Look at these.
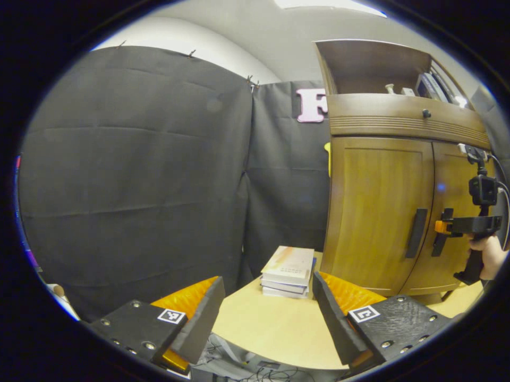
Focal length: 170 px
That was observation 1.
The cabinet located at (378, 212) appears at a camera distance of 36.2 cm.
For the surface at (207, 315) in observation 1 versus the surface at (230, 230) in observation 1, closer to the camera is the surface at (207, 315) in observation 1.
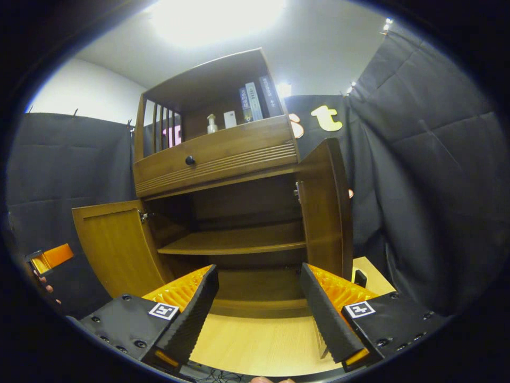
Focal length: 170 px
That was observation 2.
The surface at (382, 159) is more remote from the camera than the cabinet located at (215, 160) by 38.2 cm.
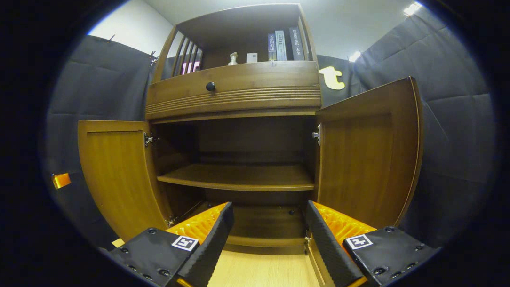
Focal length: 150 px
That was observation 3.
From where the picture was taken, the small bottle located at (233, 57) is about 59.8 cm away.
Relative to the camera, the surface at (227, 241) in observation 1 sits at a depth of 101.4 cm.
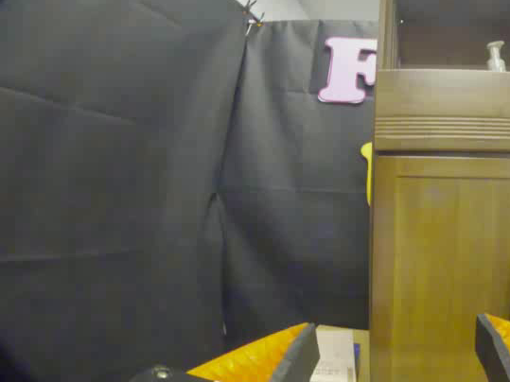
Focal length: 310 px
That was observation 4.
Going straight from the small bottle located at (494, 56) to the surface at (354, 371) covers 92.8 cm.
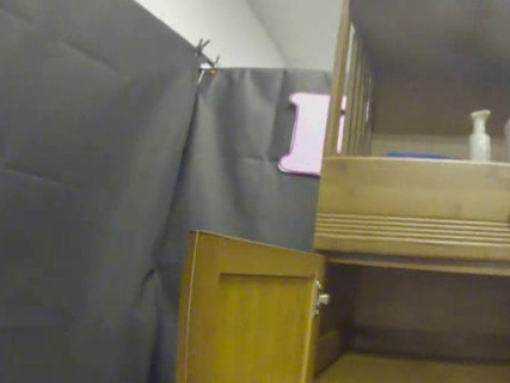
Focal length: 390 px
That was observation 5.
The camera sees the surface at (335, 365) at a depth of 63.2 cm.
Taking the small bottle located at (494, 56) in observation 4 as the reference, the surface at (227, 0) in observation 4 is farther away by 62.1 cm.
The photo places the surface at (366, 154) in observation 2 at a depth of 97.9 cm.
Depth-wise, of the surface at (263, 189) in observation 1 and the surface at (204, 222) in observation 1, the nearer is the surface at (204, 222) in observation 1.
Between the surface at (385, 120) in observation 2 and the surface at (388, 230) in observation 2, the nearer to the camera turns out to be the surface at (385, 120) in observation 2.
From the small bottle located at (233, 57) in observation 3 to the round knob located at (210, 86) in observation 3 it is 35.9 cm.
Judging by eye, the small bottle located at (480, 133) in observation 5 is 69.1 cm from the camera.
